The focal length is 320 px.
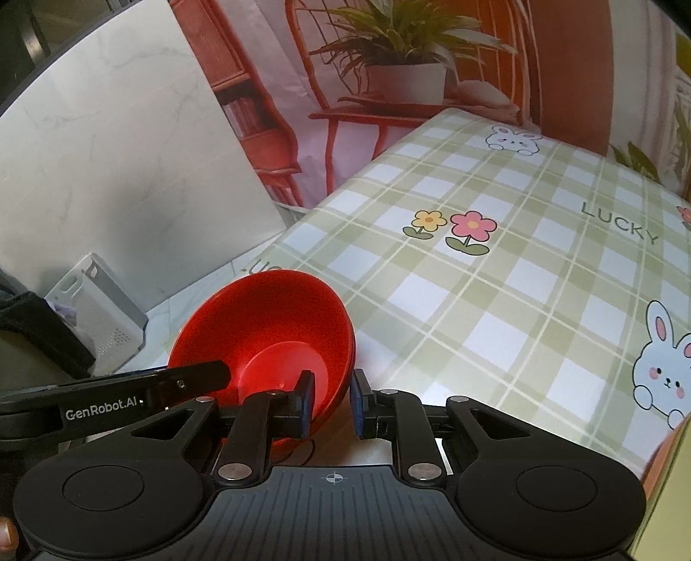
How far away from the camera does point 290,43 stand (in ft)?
1.53

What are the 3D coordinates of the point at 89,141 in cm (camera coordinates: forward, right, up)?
(69.8, -75.1, 49.7)

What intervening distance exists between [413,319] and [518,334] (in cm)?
7.6

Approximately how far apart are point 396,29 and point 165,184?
0.85 m

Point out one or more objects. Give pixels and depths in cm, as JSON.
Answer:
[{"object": "white appliance", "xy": [99, 315], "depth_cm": 93.5}, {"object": "tablecloth", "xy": [497, 281], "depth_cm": 22.4}]

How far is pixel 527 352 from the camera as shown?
0.606ft

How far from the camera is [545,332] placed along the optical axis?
0.615 feet

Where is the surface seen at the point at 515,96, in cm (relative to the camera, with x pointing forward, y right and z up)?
(35.4, 27.7, 30.8)

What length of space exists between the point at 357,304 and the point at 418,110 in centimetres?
44.7

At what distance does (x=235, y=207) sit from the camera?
41.85 inches

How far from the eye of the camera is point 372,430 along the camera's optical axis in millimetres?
96

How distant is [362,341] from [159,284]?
1156mm

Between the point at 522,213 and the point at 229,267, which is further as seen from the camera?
the point at 229,267

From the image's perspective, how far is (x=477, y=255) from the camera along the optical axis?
0.797ft

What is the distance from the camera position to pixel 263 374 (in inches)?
7.87

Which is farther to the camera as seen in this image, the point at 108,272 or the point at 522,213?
the point at 108,272

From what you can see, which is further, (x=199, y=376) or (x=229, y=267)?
(x=229, y=267)

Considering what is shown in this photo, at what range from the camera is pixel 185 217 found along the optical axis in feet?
3.33
